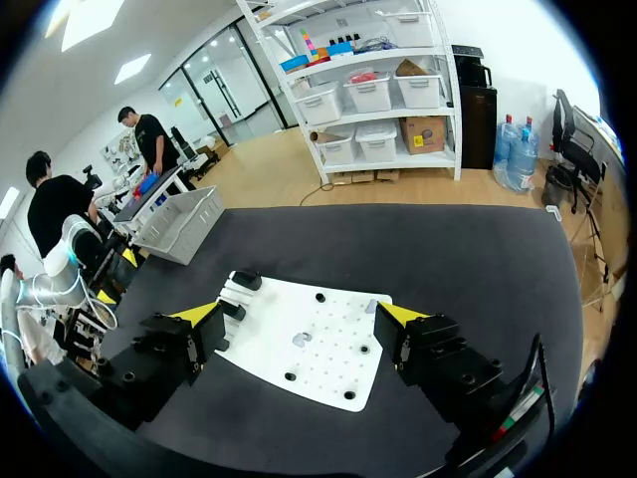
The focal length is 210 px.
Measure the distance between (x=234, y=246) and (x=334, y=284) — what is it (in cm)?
26.3

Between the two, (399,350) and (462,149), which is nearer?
(399,350)

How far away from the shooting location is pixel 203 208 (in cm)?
52.3

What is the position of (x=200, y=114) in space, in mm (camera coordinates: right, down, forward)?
(-2206, -2477, 3493)

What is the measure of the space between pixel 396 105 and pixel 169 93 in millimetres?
4521

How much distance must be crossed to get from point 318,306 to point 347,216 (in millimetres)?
182

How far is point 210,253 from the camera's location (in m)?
0.482

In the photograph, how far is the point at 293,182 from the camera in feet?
6.799

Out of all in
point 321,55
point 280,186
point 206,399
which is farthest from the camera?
point 280,186

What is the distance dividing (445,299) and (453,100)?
1.364m

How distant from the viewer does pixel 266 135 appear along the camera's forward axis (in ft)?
11.780

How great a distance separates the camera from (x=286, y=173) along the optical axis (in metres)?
2.257

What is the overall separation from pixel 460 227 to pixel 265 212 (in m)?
0.423

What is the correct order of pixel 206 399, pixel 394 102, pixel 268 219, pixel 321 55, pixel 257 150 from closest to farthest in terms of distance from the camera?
pixel 206 399 → pixel 268 219 → pixel 321 55 → pixel 394 102 → pixel 257 150

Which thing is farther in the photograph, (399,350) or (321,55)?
(321,55)

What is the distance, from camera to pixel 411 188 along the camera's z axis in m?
1.428

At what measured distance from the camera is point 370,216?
1.219 feet

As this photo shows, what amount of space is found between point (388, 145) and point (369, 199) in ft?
1.426

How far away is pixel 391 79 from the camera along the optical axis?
3.669 feet

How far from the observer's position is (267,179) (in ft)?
7.624

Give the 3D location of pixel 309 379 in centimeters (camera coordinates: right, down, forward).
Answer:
(0.4, 18.5, 21.7)

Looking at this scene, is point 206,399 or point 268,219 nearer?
point 206,399

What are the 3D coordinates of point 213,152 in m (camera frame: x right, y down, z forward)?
(-1.759, -1.512, 3.529)
